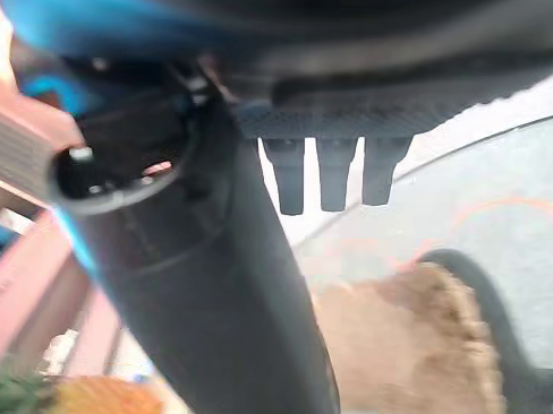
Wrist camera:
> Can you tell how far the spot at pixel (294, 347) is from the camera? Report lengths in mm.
Seen from the camera, the spot at pixel (294, 347) lies at a depth of 76 mm.
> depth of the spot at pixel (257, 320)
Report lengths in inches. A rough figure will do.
From the viewpoint of this photo, the spot at pixel (257, 320) is 3 in away.
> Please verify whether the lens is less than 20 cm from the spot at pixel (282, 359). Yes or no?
yes
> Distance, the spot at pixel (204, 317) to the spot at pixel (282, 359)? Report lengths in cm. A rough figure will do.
A straight line from the spot at pixel (204, 317) to the spot at pixel (282, 359) would be 2 cm long.
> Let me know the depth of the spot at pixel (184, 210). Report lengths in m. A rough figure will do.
From the viewpoint of this photo, the spot at pixel (184, 210) is 0.05 m away.
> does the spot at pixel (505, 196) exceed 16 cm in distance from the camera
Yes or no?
yes
